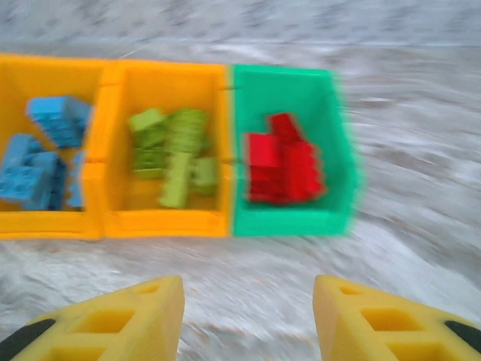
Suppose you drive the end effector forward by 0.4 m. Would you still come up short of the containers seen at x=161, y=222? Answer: no
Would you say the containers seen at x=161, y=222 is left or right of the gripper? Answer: left
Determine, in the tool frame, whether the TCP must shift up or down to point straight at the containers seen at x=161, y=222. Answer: down
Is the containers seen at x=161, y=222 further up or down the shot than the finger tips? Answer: up
